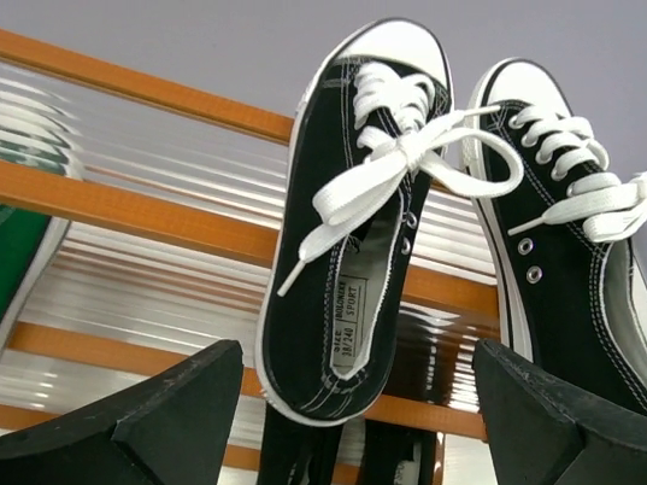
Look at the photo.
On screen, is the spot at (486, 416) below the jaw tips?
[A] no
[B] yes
B

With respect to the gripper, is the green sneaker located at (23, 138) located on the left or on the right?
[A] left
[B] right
A

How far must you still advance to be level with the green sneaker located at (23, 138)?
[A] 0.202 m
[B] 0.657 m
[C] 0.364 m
A

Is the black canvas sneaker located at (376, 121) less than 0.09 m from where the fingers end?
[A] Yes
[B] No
B

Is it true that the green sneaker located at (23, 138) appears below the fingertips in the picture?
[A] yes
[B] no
B

